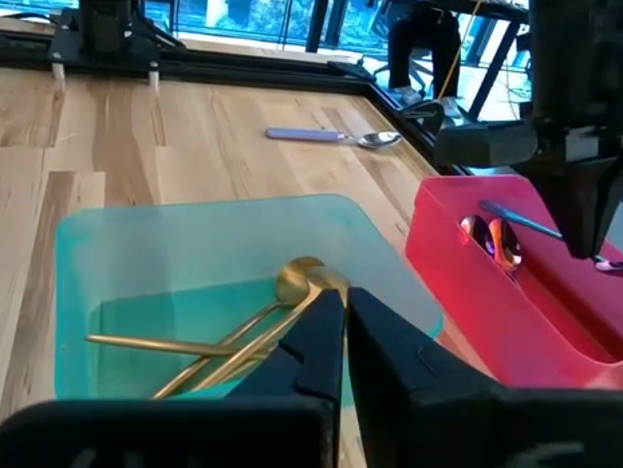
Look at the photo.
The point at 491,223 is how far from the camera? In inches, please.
The point at 491,223 has a depth from the camera of 16.1 in.
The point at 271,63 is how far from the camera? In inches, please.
The point at 271,63 has a depth from the camera of 26.1 in.
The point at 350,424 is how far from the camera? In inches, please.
The point at 350,424 has a depth from the camera of 9.8 in.
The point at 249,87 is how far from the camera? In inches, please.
The point at 249,87 has a depth from the camera of 23.9 in.
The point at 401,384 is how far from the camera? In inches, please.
The point at 401,384 has a depth from the camera of 2.5 in.
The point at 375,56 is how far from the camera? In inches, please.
The point at 375,56 has a depth from the camera of 146.9 in.
